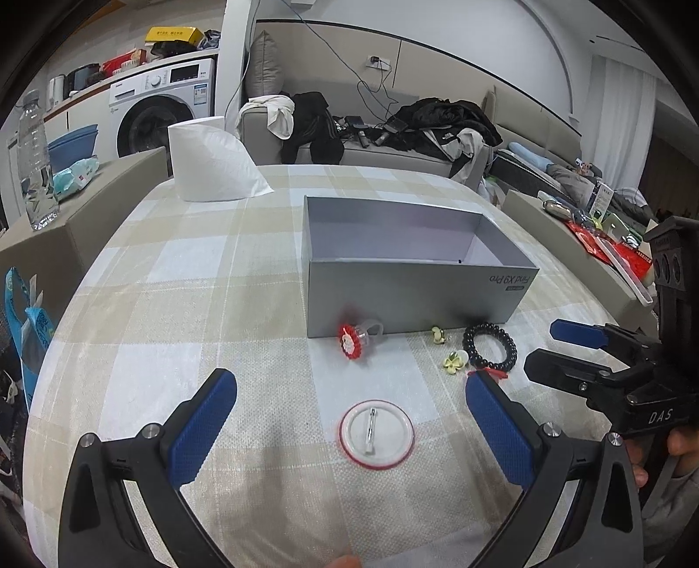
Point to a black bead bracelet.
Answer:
(490, 345)

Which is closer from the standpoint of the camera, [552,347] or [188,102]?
[552,347]

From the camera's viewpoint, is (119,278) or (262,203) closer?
(119,278)

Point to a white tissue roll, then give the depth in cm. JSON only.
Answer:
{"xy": [210, 162], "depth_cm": 30.0}

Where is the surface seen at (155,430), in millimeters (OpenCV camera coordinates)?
(-59, 40, 59)

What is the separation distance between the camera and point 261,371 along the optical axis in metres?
0.157

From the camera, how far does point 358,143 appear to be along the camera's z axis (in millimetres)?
1182

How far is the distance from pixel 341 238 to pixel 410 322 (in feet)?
0.332

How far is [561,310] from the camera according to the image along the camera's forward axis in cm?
25.4

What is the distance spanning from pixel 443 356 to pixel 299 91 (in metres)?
1.755

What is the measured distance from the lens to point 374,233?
24.3 cm

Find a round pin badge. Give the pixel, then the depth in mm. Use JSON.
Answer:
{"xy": [377, 434], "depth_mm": 136}

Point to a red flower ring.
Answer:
[355, 339]

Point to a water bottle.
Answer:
(37, 162)

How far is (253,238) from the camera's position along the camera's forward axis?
268 millimetres

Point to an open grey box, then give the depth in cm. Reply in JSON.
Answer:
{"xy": [411, 293], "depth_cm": 16.9}

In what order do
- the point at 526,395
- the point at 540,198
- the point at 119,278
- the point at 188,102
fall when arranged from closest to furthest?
the point at 526,395 → the point at 119,278 → the point at 540,198 → the point at 188,102

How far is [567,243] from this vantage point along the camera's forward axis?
347 millimetres

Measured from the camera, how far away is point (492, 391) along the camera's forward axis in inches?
3.39

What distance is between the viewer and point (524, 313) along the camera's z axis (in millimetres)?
237

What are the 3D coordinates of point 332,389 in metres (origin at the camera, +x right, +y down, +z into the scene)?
(-0.010, 0.055, 0.155)

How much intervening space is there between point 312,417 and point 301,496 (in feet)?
0.153

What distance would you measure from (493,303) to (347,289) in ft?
0.405
